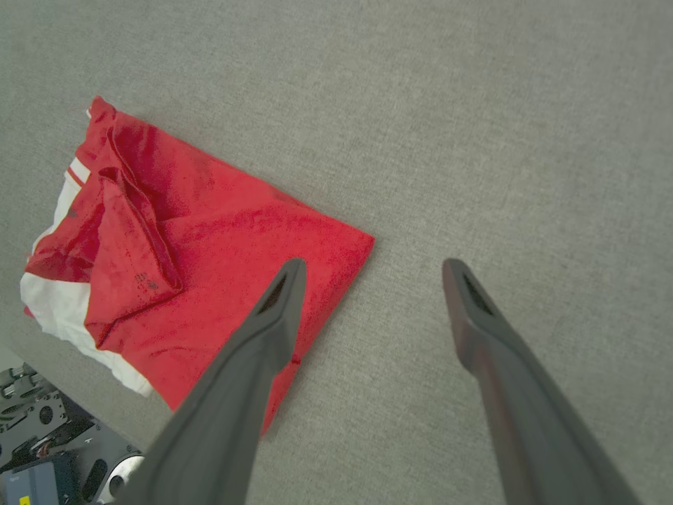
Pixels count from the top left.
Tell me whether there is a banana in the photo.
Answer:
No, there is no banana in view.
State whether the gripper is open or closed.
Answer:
The gripper is open.
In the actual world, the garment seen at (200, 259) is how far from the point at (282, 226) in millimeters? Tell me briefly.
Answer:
Just about 56 mm.
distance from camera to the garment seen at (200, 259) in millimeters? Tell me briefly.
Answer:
About 228 mm.
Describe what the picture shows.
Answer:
A folded red and white cloth item lies on a grey fabric-like surface, with two dark gripper fingers in the foreground and some mechanical parts in the lower-left corner.
